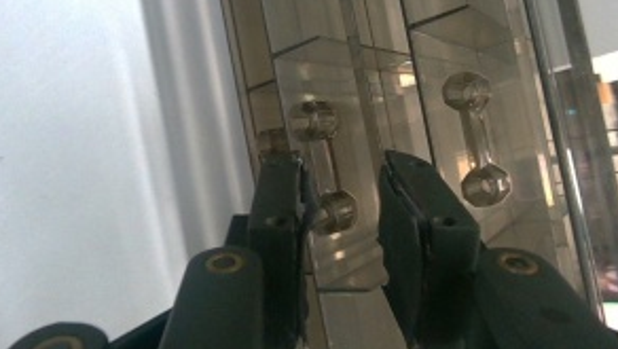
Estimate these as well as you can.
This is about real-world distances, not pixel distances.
Now find how far the spot at pixel (121, 225) is from the spot at pixel (39, 22). Roughly is fine.

6 cm

Find the depth of the spot at pixel (155, 242). Roughly is fine.

14 cm

Camera-to-spot at pixel (39, 22) range? Roughly is fine.

13 cm

Could you work out the distance between the spot at pixel (159, 166) and the spot at pixel (155, 295)? Roughly is fine.

4 cm

Can you estimate how far the spot at pixel (53, 216) is from the spot at pixel (155, 242)? Roughly is fine.

3 cm

